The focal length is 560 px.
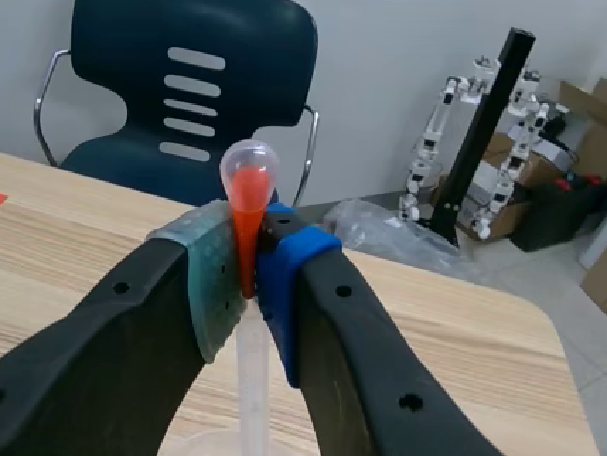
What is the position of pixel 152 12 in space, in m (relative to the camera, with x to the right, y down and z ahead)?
(-0.271, -0.386, 0.974)

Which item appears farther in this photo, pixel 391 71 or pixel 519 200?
pixel 519 200

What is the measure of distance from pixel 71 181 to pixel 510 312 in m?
0.44

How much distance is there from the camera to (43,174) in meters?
0.54

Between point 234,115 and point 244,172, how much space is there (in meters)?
1.02

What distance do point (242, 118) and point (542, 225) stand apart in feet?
4.40

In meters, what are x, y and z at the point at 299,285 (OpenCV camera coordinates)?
(-0.001, 0.010, 0.097)

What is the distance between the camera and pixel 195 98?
1.09 meters

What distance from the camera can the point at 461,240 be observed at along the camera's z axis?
6.593 ft

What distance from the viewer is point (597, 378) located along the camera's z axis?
5.270ft

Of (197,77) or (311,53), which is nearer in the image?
(311,53)

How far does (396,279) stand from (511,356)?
0.399ft

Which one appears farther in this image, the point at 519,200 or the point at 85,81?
the point at 519,200

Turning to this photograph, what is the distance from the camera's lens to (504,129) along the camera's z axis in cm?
190.6

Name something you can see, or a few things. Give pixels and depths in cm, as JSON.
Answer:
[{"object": "dropper", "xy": [246, 180], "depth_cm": 11.0}]

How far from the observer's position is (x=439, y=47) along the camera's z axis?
156.2cm

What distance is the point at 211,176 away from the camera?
1.13 meters

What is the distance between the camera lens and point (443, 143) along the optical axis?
1766mm
